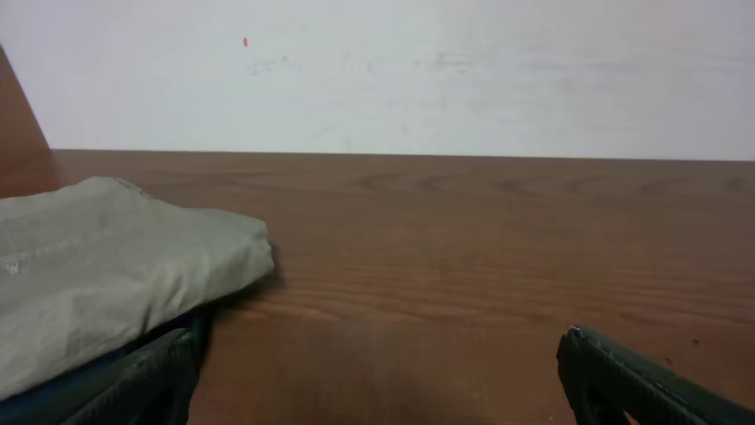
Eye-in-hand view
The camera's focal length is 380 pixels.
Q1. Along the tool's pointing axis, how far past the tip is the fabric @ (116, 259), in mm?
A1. It's 156 millimeters.

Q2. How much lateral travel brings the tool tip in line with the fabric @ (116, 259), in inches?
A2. That's 7.4 inches left.

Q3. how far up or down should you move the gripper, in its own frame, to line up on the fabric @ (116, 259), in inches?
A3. The gripper should go 3.0 inches down.

